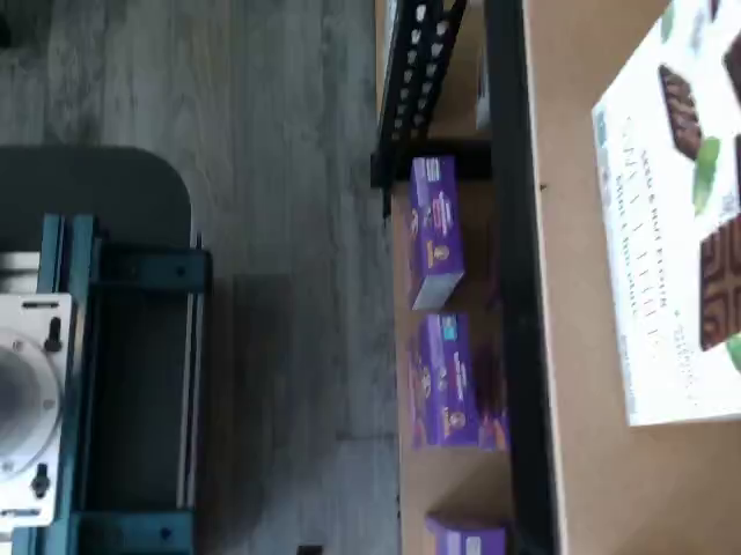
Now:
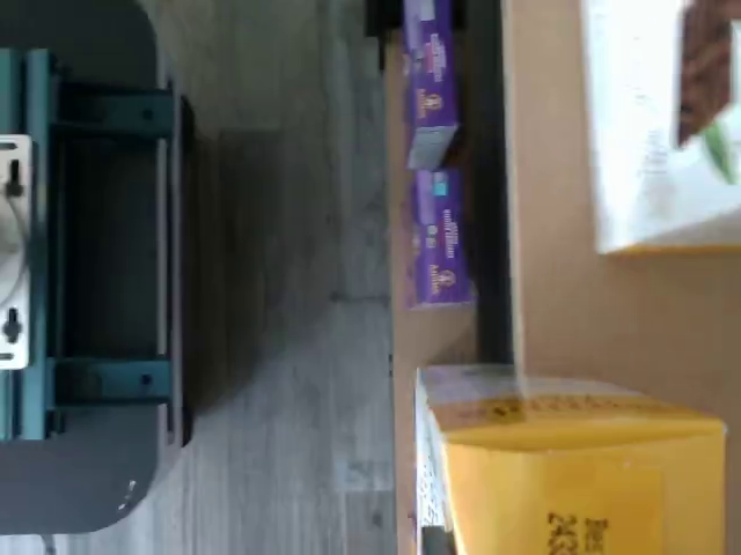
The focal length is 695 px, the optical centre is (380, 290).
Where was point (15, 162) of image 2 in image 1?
[56, 320]
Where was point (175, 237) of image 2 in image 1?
[196, 384]
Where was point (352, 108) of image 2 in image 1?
[358, 254]
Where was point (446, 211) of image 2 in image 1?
[455, 353]
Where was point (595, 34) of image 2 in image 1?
[614, 239]
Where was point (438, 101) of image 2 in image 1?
[445, 251]
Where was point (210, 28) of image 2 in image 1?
[226, 184]
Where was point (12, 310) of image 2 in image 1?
[41, 465]
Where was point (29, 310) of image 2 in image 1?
[58, 465]
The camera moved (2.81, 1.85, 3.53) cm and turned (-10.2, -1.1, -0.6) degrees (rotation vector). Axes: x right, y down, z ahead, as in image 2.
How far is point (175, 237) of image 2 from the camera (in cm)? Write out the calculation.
Same point in image 1: (196, 384)
Lens distortion: small
With the camera's turn undone = (196, 384) rotated by (10.2, 1.1, 0.6) degrees = (211, 258)
Shift in x = 211 - 175 = 36 px
Pixels from centre = 211 - 380 = -169 px
Depth = (focal length * move right - pixels from centre * move ahead) / shift = (695 * 2.81 - (-169) * 3.53) / 36 = (1952.95 - (-596.57)) / 36 = 2549.52 / 36 = 70.8 cm
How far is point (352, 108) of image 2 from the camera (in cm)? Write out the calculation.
Same point in image 1: (358, 254)
Lens distortion: small
With the camera's turn undone = (358, 254) rotated by (10.2, 1.1, 0.6) degrees = (372, 127)
Shift in x = 372 - 352 = 20 px
Pixels from centre = 372 - 380 = -8 px
Depth = (focal length * move right - pixels from centre * move ahead) / shift = (695 * 2.81 - (-8) * 3.53) / 20 = (1952.95 - (-28.24)) / 20 = 1981.19 / 20 = 99.1 cm
